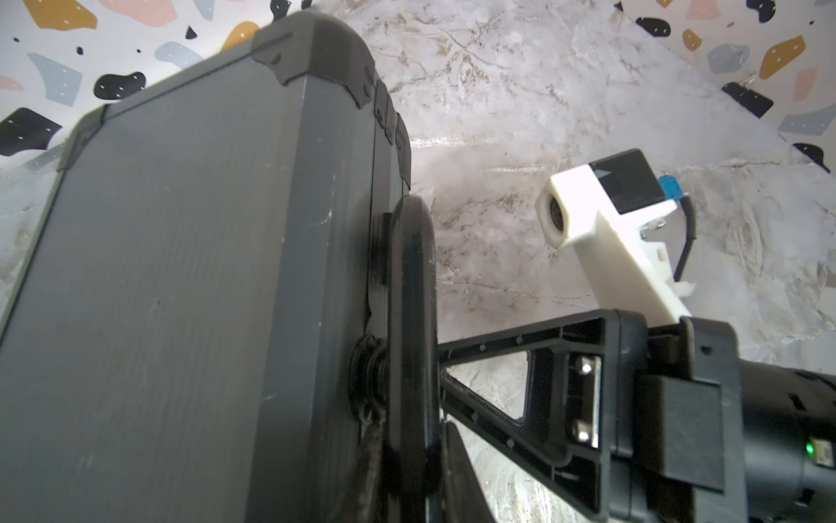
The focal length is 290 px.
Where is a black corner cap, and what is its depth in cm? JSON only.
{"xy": [306, 42], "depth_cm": 12.5}
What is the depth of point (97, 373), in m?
0.121
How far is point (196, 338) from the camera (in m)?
0.102
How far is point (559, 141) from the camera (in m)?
0.320
